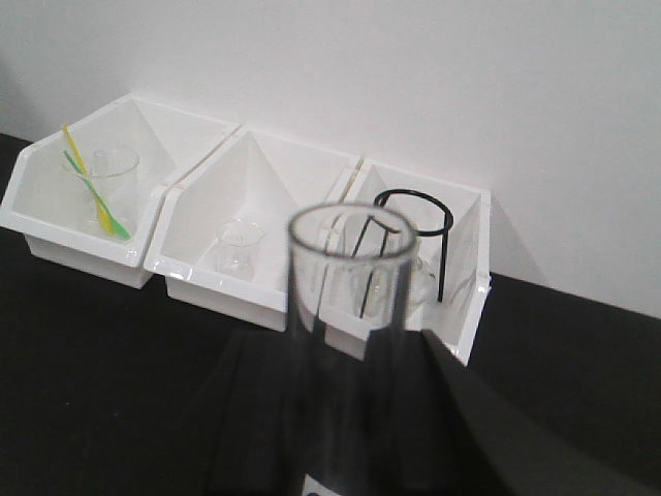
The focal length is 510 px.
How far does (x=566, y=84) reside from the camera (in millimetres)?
530

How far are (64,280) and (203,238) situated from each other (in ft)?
0.484

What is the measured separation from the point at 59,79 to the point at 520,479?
76.7cm

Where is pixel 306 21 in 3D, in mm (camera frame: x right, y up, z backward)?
(-27, 231, -562)

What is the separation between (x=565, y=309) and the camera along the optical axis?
0.635 metres

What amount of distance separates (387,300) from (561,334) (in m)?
0.568

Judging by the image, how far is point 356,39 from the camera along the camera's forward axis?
559 millimetres

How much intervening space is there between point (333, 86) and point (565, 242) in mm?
338

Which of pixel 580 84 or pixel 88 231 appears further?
pixel 88 231

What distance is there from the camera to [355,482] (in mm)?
93

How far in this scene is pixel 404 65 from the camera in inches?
22.10

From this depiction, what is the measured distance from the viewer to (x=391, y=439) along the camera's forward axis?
82 millimetres

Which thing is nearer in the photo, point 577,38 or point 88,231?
point 577,38

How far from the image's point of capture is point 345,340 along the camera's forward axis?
0.165 metres

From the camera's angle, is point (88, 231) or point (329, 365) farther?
point (88, 231)

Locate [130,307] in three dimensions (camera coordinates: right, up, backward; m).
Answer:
(-0.203, -0.077, -0.521)

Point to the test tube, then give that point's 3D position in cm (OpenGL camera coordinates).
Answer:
(351, 273), at (0.4, -0.8, -10.1)

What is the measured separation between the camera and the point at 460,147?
59.4 centimetres
